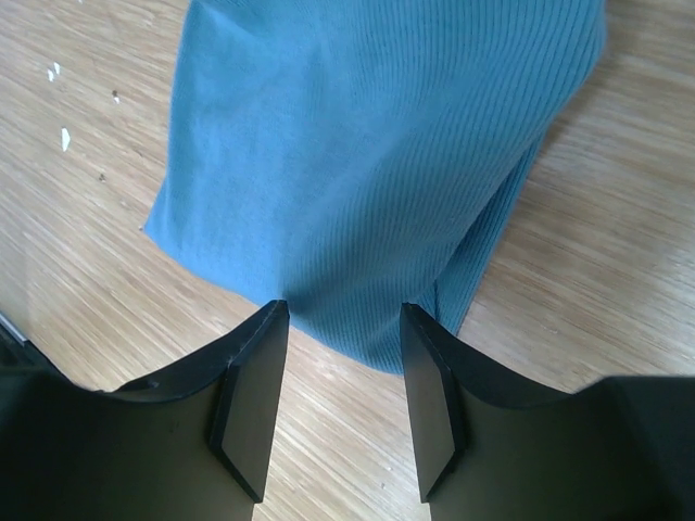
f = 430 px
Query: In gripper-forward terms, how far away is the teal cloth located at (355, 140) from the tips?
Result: 4.6 cm.
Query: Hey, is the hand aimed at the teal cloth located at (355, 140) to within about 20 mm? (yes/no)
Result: No.
